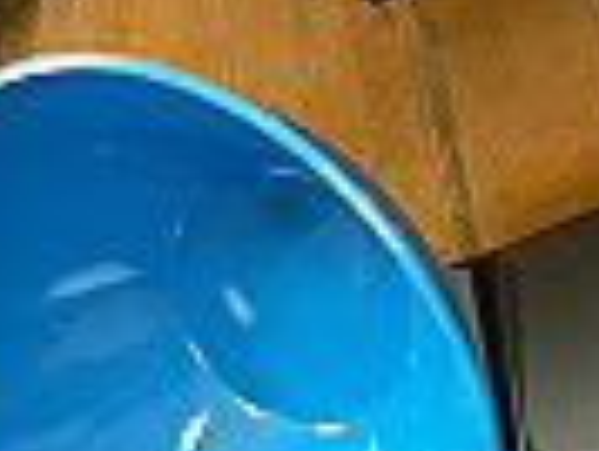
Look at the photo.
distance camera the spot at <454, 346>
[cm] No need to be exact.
13 centimetres

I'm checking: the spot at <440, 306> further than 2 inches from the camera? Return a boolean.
true

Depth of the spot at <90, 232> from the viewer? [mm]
197 millimetres

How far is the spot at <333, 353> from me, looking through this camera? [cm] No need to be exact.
19 centimetres

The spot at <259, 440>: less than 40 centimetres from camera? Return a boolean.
true

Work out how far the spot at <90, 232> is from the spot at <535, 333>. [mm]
521 millimetres

